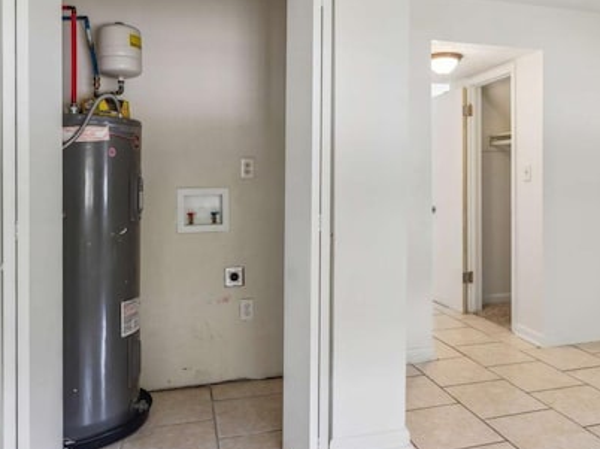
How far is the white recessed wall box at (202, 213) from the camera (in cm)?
299.2
